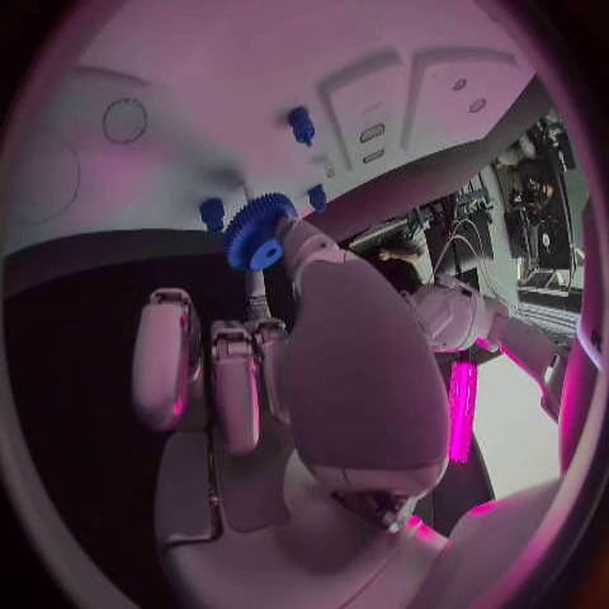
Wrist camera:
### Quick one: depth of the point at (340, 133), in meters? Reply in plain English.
The depth of the point at (340, 133) is 0.111 m.

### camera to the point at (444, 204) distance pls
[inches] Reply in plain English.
Seen from the camera, the point at (444, 204) lies at a depth of 22.1 in.

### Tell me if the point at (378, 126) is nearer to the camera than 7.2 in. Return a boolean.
true

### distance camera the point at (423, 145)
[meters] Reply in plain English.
In this image, the depth of the point at (423, 145) is roughly 0.139 m.

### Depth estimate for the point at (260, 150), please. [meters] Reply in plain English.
From the lens, the point at (260, 150) is about 0.107 m away.

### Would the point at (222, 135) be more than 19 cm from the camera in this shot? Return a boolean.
false

